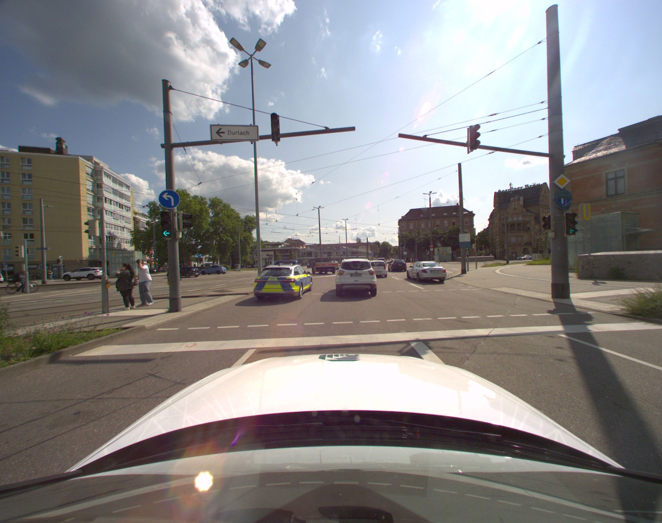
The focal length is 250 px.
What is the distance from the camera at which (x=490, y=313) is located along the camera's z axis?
22.9 ft

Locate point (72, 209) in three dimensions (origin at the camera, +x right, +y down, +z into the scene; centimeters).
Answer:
(-4983, -938, 4687)

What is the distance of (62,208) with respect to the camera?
46.4 metres

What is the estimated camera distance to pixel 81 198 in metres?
47.6

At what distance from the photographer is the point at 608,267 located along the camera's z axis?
1343 centimetres

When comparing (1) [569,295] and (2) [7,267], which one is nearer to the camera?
(1) [569,295]

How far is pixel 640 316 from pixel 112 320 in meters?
13.9

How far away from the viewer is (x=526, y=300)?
30.4 ft

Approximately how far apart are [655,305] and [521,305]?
272 cm

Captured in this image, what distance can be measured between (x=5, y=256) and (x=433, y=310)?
236 feet

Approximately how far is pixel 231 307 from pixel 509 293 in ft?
38.1

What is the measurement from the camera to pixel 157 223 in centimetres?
5961

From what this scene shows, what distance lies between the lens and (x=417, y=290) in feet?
41.0

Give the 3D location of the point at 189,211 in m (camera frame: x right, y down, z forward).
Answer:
(-32.27, -10.62, 54.66)

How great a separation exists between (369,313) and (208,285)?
15.4m

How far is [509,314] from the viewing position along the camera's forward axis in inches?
265

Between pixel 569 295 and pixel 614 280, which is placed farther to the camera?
pixel 614 280

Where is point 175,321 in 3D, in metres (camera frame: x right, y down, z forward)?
(-4.25, 1.61, 6.56)

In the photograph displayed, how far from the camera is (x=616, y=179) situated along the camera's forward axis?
24.7m

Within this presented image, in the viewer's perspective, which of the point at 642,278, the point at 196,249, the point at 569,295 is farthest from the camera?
the point at 196,249

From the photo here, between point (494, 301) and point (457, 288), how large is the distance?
431cm

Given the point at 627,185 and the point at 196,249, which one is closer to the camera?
the point at 627,185

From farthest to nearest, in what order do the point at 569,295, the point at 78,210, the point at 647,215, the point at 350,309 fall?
1. the point at 78,210
2. the point at 647,215
3. the point at 569,295
4. the point at 350,309
